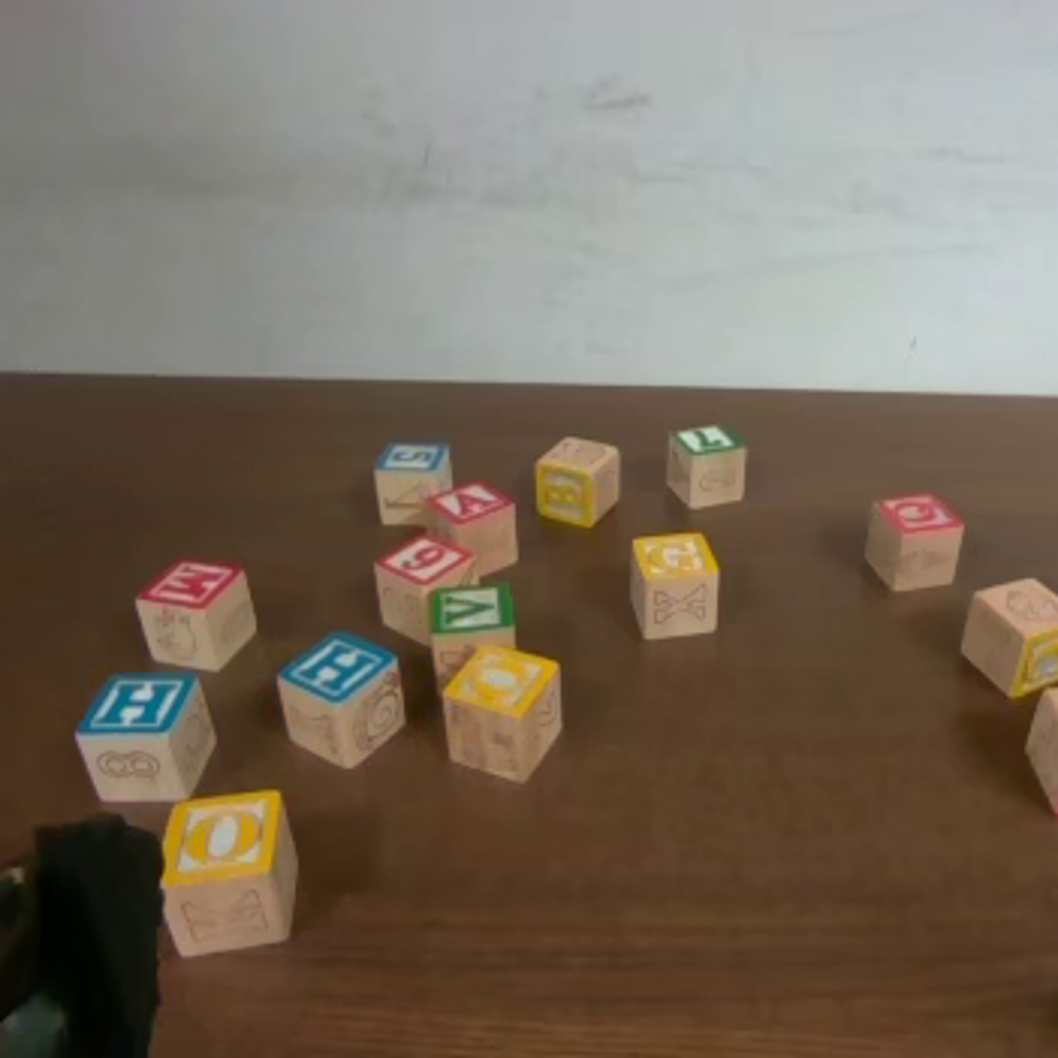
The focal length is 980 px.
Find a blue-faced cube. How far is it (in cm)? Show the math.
Pixel: (342, 691)
Edge pixels: (292, 738), (394, 658)
Apparent size = √((394 - 292)² + (738 - 658)²) = 130 px
Physical size ≈ 4.7 cm
Depth = focal length × physical size / apparent size = 980 × 4.7 / 130 = 35.4 cm
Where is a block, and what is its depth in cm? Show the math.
Pixel: (227, 836)
Edge pixels: (219, 796), (238, 949)
Apparent size = √((238 - 219)² + (949 - 796)²) = 154 px
Physical size ≈ 4.2 cm
Depth = focal length × physical size / apparent size = 980 × 4.2 / 154 = 26.7 cm
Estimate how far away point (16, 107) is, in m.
0.557
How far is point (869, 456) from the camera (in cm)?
54.4
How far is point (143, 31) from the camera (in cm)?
53.3
